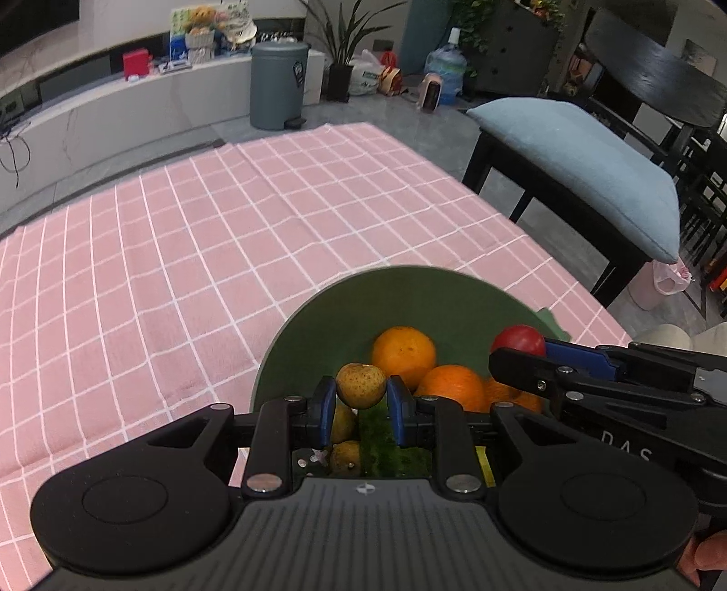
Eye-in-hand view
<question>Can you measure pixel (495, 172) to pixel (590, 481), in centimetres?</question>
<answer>161.8 cm</answer>
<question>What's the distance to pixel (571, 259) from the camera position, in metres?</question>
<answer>1.116 m</answer>
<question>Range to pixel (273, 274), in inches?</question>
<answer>11.6 in</answer>
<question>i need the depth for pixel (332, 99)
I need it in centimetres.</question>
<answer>169.8 cm</answer>
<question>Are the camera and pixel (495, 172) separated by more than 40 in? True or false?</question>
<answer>true</answer>
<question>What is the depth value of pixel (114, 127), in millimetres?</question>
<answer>1014 mm</answer>
